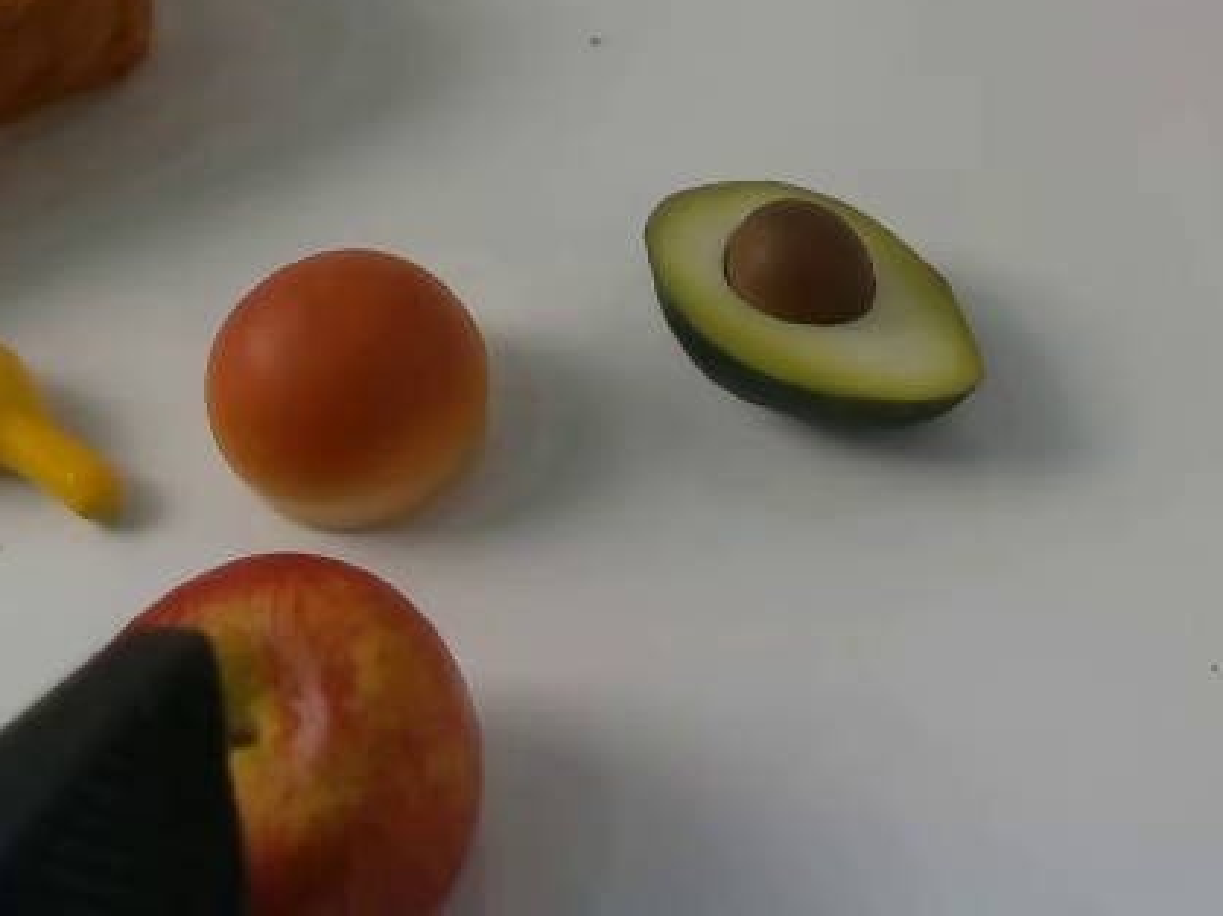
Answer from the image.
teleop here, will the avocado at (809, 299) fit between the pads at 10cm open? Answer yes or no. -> Yes
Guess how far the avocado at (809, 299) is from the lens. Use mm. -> 424mm
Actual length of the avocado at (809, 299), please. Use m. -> 0.084m
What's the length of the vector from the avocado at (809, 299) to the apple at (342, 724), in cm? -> 15.2cm
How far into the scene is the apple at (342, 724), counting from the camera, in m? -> 0.323m
